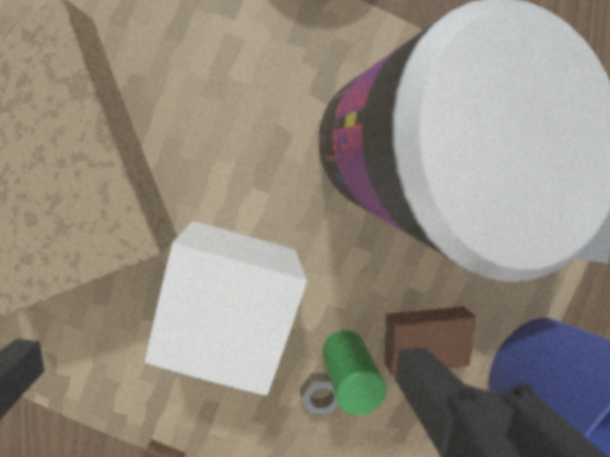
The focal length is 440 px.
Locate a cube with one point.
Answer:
(226,308)

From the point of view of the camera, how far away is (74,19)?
152mm

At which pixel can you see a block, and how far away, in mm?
(432, 333), 209 mm

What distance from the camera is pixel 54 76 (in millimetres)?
148

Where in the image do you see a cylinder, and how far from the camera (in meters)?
(353, 373), 0.177 meters

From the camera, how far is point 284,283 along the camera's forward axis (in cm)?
16.2

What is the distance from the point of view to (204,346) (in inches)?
6.40

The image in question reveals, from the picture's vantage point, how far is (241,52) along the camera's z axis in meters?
0.193

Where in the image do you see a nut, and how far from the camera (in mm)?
(318, 402), 224 mm

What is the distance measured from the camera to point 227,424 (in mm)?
225

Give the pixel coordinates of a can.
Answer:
[483,140]

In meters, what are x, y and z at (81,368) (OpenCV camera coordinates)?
(-0.121, 0.076, 0.211)

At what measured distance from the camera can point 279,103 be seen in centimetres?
19.9

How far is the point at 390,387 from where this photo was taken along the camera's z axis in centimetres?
23.1

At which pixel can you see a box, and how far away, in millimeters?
(44, 160), 153 millimeters
